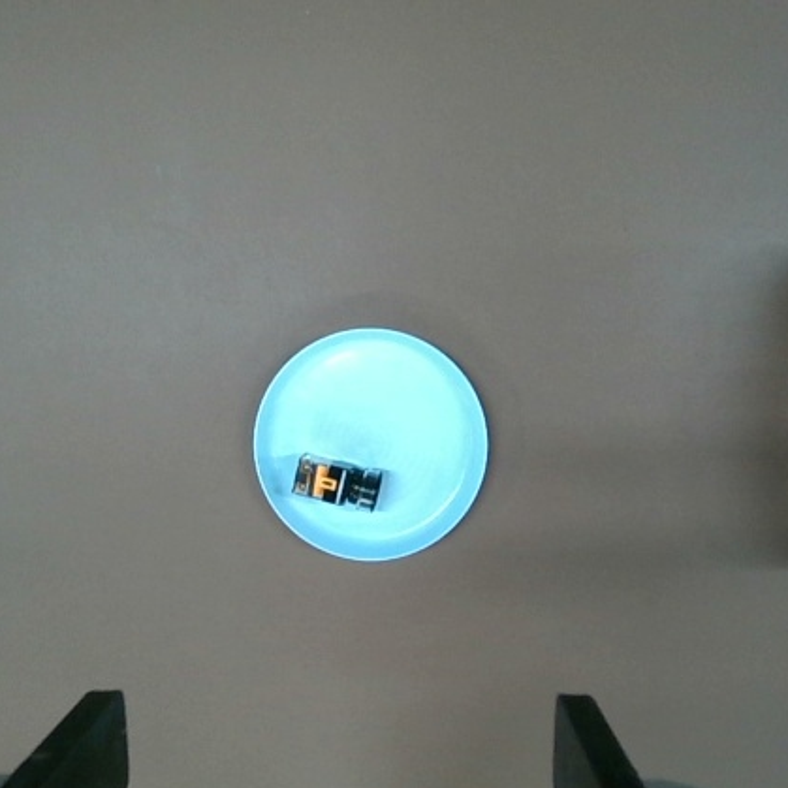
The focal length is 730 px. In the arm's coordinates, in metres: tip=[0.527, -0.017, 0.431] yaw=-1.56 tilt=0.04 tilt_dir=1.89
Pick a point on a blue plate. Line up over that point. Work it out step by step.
Blue plate: pixel (369, 395)
Going straight down, the gripper lands at: (395, 481)
Error right in the picture ≈ -0.020 m
Error up in the picture ≈ 0.071 m
Picture right, in the arm's axes = (cos(yaw), sin(yaw)) = (cos(-1.56), sin(-1.56)) = (0.011, -1.000)
Picture up, in the arm's axes = (-sin(yaw), cos(yaw)) = (1.000, 0.011)
Move = error right · picture right + error up · picture up = -0.020 · (0.011, -1.000) + 0.071 · (1.000, 0.011) = (0.071, 0.021) m
New position = tip + move = (0.527, -0.017) + (0.071, 0.021) = (0.598, 0.004) m
Length of the move = √(0.071² + 0.021²) = 0.074 m
Lined up already (within 0.02 m)? 0.074 ≥ 0.02, so no
